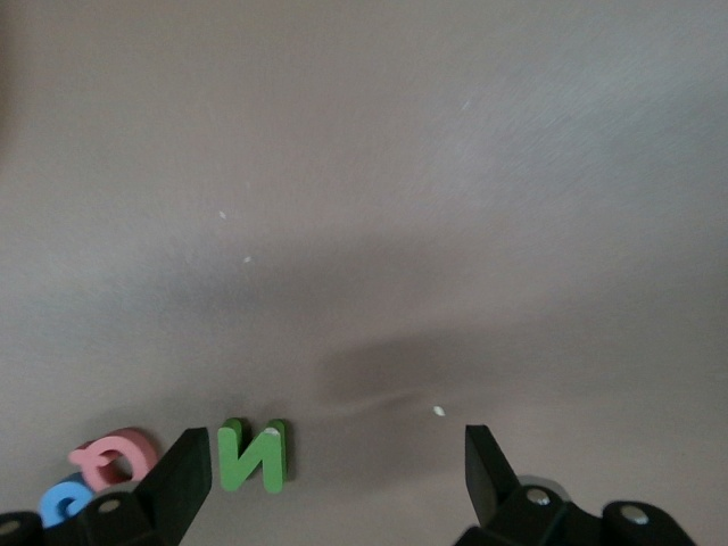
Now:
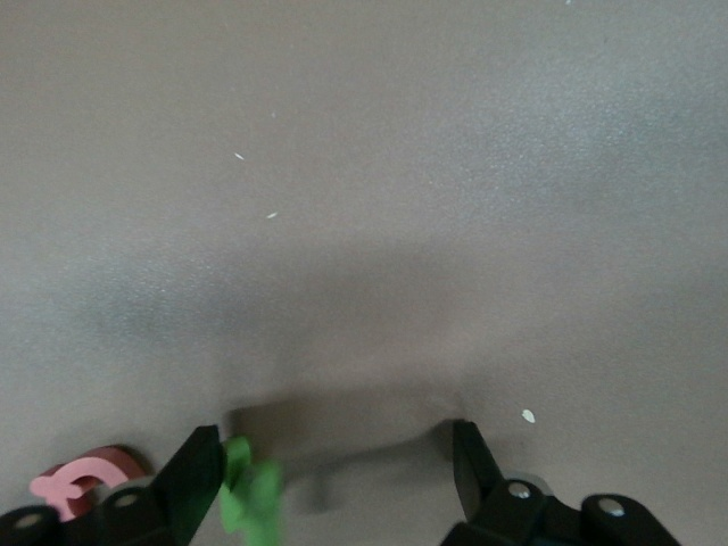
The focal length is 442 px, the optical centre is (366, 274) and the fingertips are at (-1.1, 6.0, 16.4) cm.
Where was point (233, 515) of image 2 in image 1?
[238, 478]
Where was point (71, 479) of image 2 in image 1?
[99, 452]
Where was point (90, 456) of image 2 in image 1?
[114, 435]
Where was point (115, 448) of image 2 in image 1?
[133, 430]
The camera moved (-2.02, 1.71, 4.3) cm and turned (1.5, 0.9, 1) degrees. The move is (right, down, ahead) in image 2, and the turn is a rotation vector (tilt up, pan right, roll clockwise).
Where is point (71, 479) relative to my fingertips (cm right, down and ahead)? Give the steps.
Match in image 1: (99, 452)
Lens distortion: small
With the camera's turn undone = (99, 452) rotated by (-1.5, -0.9, -1) degrees = (90, 472)
Parallax in x = 90 - 71 = 19 px
Pixels from centre = 90 - 366 = -276 px
Depth = (focal length * move right - pixels from centre * move ahead) / parallax = (442 * (-2.02) - (-276) * 4.3) / 19 = (-892.84 - (-1186.8)) / 19 = 293.96 / 19 = 15.5 cm
Right of the camera ~ -10.5 cm
Down from the camera ~ 7.3 cm
From the fingertips = (right, down, depth) - fingertips = (-10.5, 7.3, 15.5) - (-1.1, 6.0, 16.4) = (-9.4, 1.3, -0.9) cm
Between the fingers? no
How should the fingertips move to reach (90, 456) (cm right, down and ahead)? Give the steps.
Match in image 1: (114, 435)
Lens distortion: small
With the camera's turn undone = (114, 435) rotated by (-1.5, -0.9, -1) degrees = (105, 454)
Parallax in x = 105 - 90 = 15 px
Pixels from centre = 105 - 366 = -261 px
Depth = (focal length * move right - pixels from centre * move ahead) / parallax = (442 * (-2.02) - (-261) * 4.3) / 15 = (-892.84 - (-1122.3)) / 15 = 229.46 / 15 = 15.3 cm
Right of the camera ~ -9.7 cm
Down from the camera ~ 6.4 cm
From the fingertips = (right, down, depth) - fingertips = (-9.7, 6.4, 15.3) - (-1.1, 6.0, 16.4) = (-8.6, 0.4, -1.1) cm
Between the fingers? no
